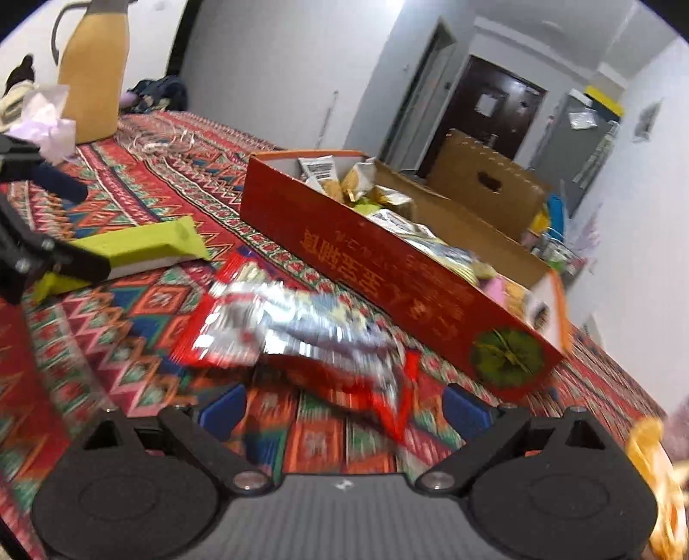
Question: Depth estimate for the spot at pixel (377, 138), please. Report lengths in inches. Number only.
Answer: 112.7

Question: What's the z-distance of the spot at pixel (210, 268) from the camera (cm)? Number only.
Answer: 23.6

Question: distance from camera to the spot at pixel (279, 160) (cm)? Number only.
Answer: 29.7

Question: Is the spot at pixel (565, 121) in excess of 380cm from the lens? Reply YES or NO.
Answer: NO.

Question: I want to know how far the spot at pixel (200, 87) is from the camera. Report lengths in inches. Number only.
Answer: 113.6

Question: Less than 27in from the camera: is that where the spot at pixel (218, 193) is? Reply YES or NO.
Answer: YES.

